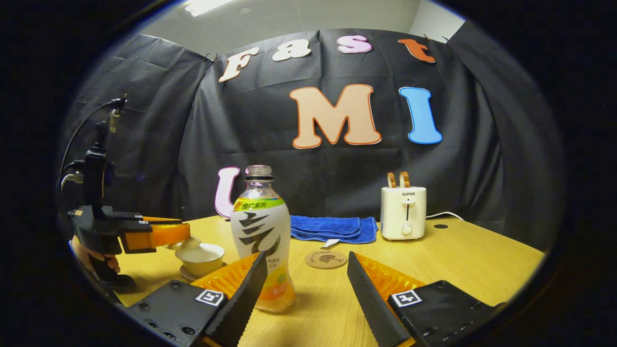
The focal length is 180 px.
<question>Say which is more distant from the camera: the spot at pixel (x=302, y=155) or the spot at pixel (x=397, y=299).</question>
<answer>spot at pixel (x=302, y=155)</answer>
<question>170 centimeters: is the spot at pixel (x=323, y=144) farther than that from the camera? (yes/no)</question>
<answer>No</answer>
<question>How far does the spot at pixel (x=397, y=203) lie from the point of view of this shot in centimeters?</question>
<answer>38.2</answer>
